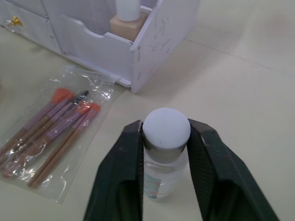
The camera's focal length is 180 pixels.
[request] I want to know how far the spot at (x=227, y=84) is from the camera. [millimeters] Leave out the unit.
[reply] 246
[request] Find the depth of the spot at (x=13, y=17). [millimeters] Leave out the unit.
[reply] 251
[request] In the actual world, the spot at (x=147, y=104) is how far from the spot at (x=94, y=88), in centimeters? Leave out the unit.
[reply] 7.0
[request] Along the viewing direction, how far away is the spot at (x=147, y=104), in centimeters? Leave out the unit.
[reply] 22.0
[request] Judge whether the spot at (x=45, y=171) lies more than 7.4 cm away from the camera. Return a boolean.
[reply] true
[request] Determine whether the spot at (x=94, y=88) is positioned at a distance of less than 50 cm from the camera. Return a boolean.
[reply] true
